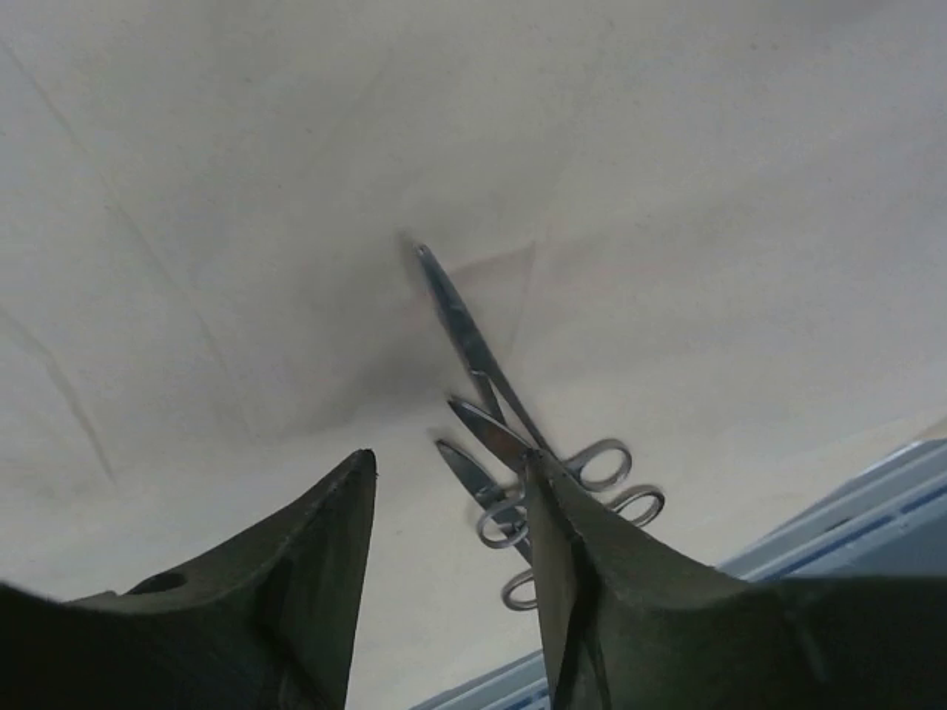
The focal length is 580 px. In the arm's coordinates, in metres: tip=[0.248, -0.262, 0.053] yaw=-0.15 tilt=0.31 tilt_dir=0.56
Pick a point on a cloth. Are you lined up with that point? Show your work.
Cloth: at (675, 198)
Going straight down, the gripper lands at: (425, 367)
Gap right in the image ≈ 0.074 m
Gap up in the image ≈ 0.049 m
Image right, in the arm's axes = (cos(yaw), sin(yaw)) = (cos(-0.15), sin(-0.15)) = (0.989, -0.149)
Image up, in the arm's axes = (-sin(yaw), cos(yaw)) = (0.149, 0.989)
Move = gap right · image right + gap up · image up = 0.074 · (0.989, -0.149) + 0.049 · (0.149, 0.989) = (0.080, 0.037) m
New position = tip + move = (0.248, -0.262) + (0.080, 0.037) = (0.328, -0.225) m
Length of the move = √(0.080² + 0.037²) = 0.088 m
Lined up (within 0.02 m)? 0.088 ≥ 0.02, so no
